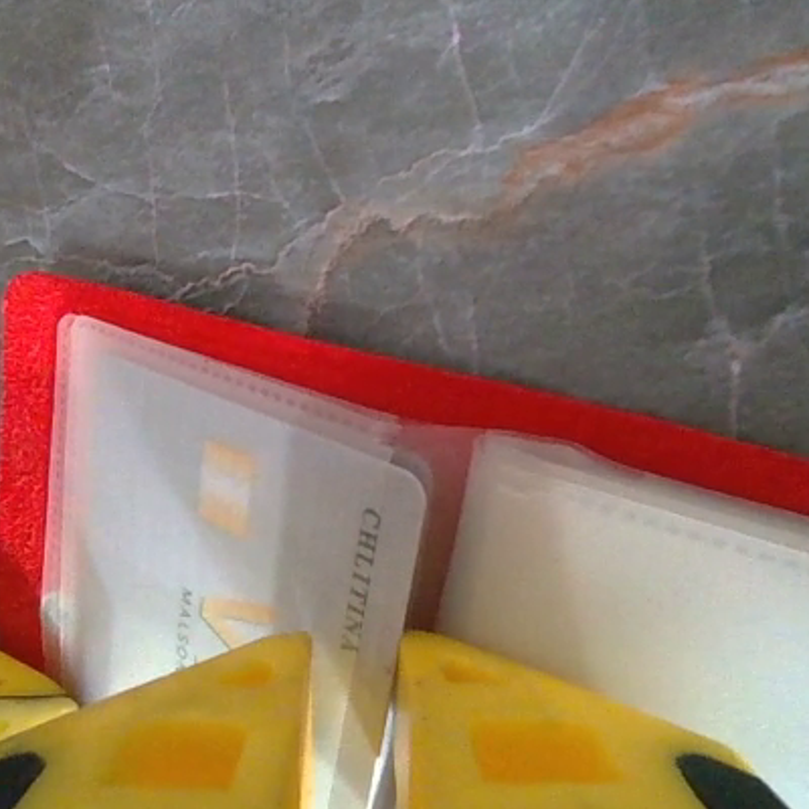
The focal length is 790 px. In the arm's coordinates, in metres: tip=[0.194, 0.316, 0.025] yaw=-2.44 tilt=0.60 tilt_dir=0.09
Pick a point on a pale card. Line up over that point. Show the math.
Pale card: pixel (217, 522)
Spot straight below the gripper: (359, 671)
Error right in the picture ≈ -0.020 m
Error up in the picture ≈ 0.015 m
Picture right, in the arm's axes = (cos(yaw), sin(yaw)) = (cos(-2.44), sin(-2.44)) = (-0.764, -0.645)
Picture up, in the arm's axes = (-sin(yaw), cos(yaw)) = (0.645, -0.764)
Move = error right * picture right + error up * picture up = -0.020 * (-0.764, -0.645) + 0.015 * (0.645, -0.764) = (0.025, 0.001) m
Target = tip + move = (0.194, 0.316) + (0.025, 0.001) = (0.219, 0.317) m
Distance to move = sqrt(0.025^2 + 0.001^2) = 0.025 m
Lined up to begin with (within 0.02 m)? 0.025 >= 0.02, so no
